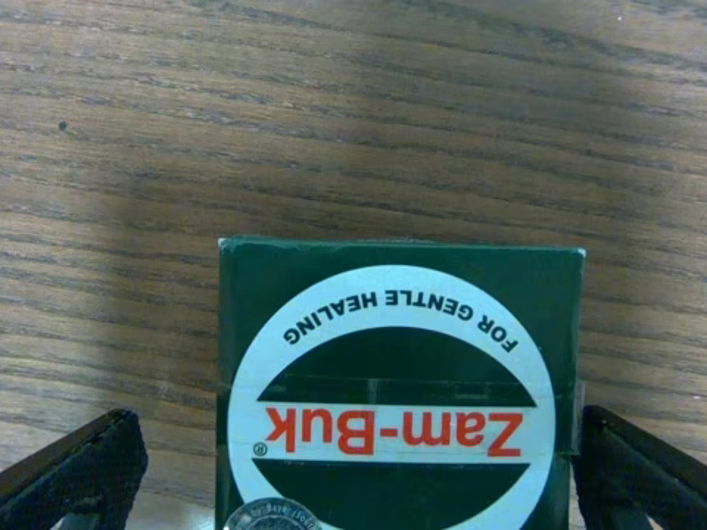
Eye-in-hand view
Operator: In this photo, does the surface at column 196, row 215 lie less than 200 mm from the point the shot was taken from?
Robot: yes
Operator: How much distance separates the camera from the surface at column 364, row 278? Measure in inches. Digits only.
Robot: 3.2
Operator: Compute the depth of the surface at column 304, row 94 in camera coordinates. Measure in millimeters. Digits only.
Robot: 107
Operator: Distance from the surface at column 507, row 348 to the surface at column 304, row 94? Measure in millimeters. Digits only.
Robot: 69
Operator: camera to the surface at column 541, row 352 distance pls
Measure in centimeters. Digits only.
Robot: 8.0
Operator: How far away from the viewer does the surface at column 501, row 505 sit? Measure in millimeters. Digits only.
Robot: 81
